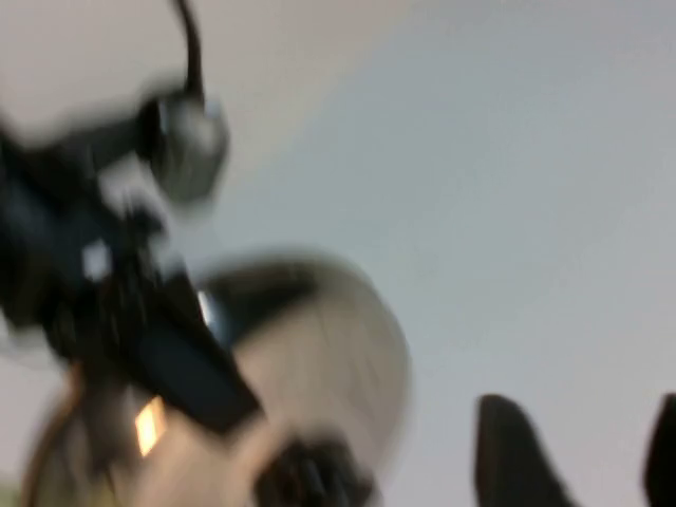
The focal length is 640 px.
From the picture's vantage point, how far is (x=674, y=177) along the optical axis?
1.694 ft

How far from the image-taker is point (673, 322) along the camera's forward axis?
490 mm

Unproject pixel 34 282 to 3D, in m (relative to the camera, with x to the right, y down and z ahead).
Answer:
(-0.102, 0.005, 0.219)

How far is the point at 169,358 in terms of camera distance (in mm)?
238

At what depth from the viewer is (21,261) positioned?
0.21m

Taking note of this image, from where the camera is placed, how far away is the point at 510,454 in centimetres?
9.3

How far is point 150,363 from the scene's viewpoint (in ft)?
0.77

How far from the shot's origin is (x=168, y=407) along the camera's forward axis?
0.24m

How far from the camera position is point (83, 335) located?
22.9cm

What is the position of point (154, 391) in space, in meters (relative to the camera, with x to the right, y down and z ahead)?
(-0.067, 0.046, 0.238)

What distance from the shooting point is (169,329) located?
0.24 m
